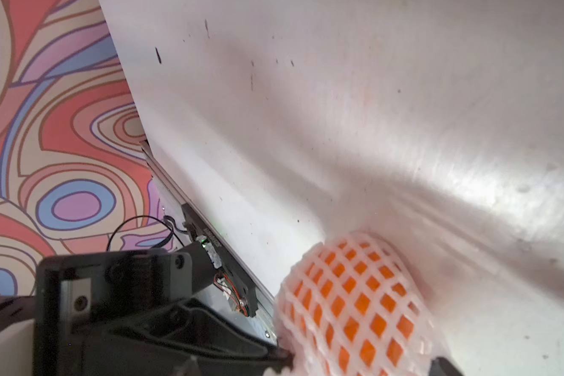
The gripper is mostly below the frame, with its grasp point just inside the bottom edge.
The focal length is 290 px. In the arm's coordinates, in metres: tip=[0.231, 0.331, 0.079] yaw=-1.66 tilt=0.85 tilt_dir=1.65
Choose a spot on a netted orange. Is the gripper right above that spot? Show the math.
Netted orange: at (355, 311)
Where the gripper would land: (400, 298)
Gap right in the image: about -0.011 m
Gap up in the image: about -0.005 m
Image right, in the arm's axes = (cos(yaw), sin(yaw)) = (cos(-1.66), sin(-1.66)) = (-0.089, -0.996)
Image up, in the arm's axes = (-sin(yaw), cos(yaw)) = (0.996, -0.089)
Move = gap right * image right + gap up * image up = -0.011 * (-0.089, -0.996) + (-0.005) * (0.996, -0.089) = (-0.004, 0.011) m
New position = tip + move = (0.231, 0.331) + (-0.004, 0.011) = (0.227, 0.342) m
Distance to move = sqrt((-0.004)^2 + 0.011^2) = 0.012 m
Lined up (within 0.02 m)? 0.012 < 0.02, so yes
